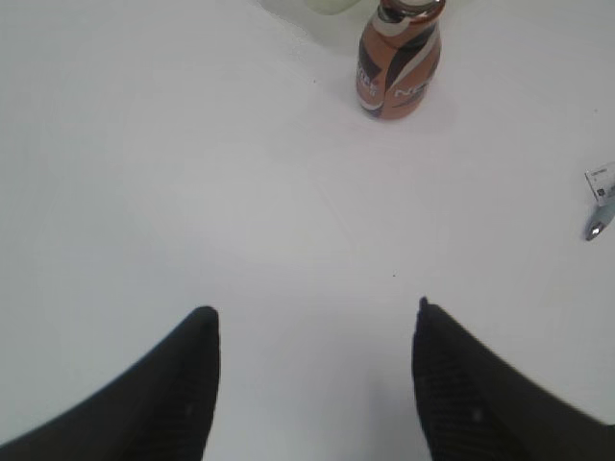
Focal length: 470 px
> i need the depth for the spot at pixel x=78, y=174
41.1cm.
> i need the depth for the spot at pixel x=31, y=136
41.8cm.
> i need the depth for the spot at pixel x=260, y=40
41.8cm.
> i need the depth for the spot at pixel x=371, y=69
32.6cm.
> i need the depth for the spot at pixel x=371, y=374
37.1cm.
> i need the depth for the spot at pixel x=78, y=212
40.6cm.
